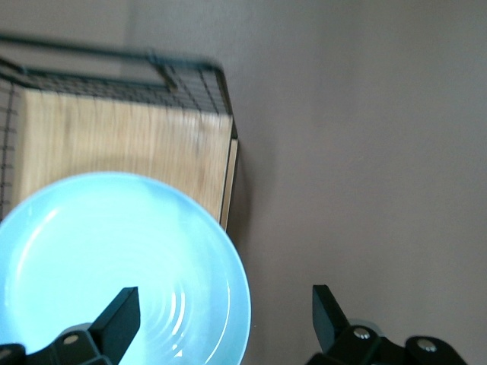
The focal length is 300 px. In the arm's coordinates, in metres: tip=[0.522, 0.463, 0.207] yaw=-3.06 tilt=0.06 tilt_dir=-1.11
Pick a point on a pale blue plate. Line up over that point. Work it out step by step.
Pale blue plate: at (99, 233)
Going straight down, the gripper lands at: (230, 268)
Error right in the image ≈ -0.092 m
Error up in the image ≈ 0.023 m
Image right, in the arm's axes = (cos(yaw), sin(yaw)) = (cos(-3.06), sin(-3.06)) = (-0.997, -0.082)
Image up, in the arm's axes = (-sin(yaw), cos(yaw)) = (0.082, -0.997)
Move = error right * image right + error up * image up = -0.092 * (-0.997, -0.082) + 0.023 * (0.082, -0.997) = (0.094, -0.015) m
New position = tip + move = (0.522, 0.463) + (0.094, -0.015) = (0.616, 0.448) m
Length of the move = sqrt(0.094^2 + (-0.015)^2) = 0.095 m
Lined up to begin with (within 0.02 m)? 0.095 >= 0.02, so no
